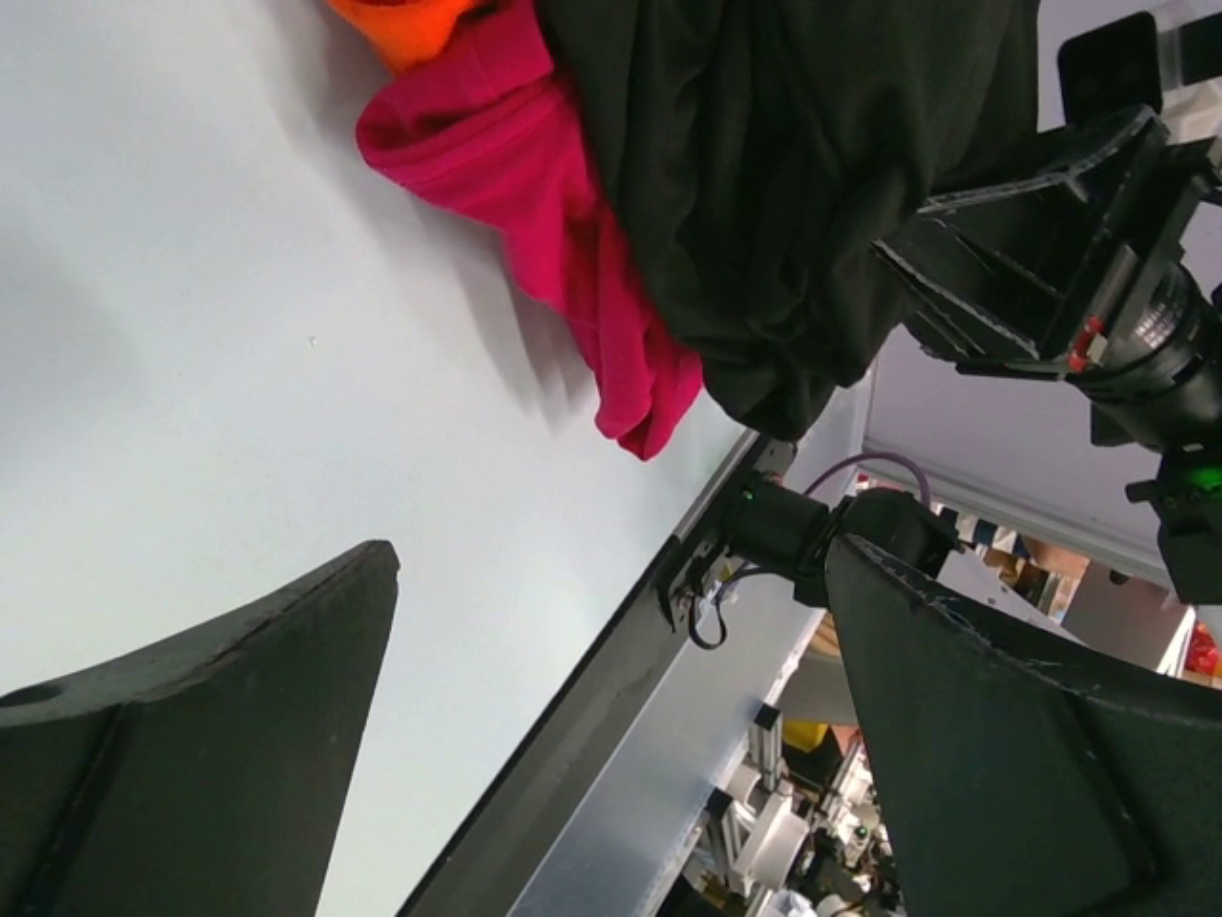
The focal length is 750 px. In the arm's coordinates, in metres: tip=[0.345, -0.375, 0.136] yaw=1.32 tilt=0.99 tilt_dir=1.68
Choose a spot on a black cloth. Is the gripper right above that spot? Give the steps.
Black cloth: at (770, 134)
Where the gripper would land: (254, 391)
Gap right in the picture ~ 0.121 m
Gap up in the picture ~ 0.058 m
Picture right, in the arm's axes = (cos(yaw), sin(yaw)) = (cos(1.32), sin(1.32)) = (0.248, 0.969)
Picture up, in the arm's axes = (-sin(yaw), cos(yaw)) = (-0.969, 0.248)
Move = gap right * picture right + gap up * picture up = 0.121 * (0.248, 0.969) + 0.058 * (-0.969, 0.248) = (-0.026, 0.132) m
Goal = tip + move = (0.345, -0.375) + (-0.026, 0.132) = (0.319, -0.243) m
Length of the move = sqrt((-0.026)**2 + 0.132**2) = 0.135 m
Lined up (within 0.02 m)? 0.135 >= 0.02, so no
